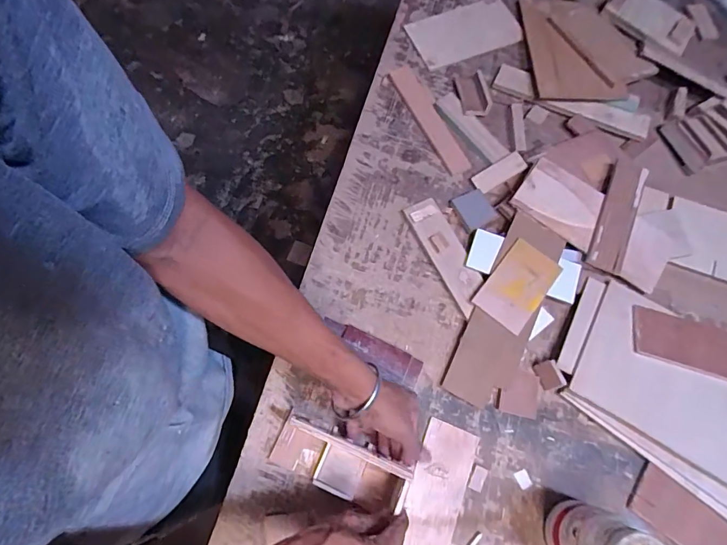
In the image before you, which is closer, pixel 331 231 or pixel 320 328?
pixel 320 328

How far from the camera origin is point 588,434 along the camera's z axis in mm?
578

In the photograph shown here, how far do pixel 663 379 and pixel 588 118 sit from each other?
0.444m

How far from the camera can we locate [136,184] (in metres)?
0.261

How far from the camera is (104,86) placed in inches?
9.31

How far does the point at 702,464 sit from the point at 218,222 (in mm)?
650

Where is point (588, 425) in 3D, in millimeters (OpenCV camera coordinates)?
(307, 208, 582)

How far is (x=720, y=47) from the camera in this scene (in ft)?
2.722

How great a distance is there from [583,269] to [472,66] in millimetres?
419

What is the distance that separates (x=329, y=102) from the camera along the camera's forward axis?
69.01 inches

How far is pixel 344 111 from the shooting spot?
1.703 meters

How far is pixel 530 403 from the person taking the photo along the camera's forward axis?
1.922 ft

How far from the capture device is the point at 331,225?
660 millimetres

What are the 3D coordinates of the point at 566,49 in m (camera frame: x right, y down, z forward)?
(0.368, -0.406, 0.764)

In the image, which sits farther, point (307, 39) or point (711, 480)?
point (307, 39)

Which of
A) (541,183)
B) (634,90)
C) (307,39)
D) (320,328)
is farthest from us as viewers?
(307,39)

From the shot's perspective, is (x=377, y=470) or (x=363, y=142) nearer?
(x=377, y=470)

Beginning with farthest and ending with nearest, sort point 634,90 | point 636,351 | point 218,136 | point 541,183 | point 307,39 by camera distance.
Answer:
point 307,39, point 218,136, point 634,90, point 541,183, point 636,351

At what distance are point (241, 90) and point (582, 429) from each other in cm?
174.6

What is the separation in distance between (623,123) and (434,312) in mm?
485

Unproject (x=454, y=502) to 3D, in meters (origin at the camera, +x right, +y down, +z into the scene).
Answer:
(0.115, 0.292, 0.537)

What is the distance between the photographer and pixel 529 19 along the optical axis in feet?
2.660

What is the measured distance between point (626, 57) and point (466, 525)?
0.810 meters
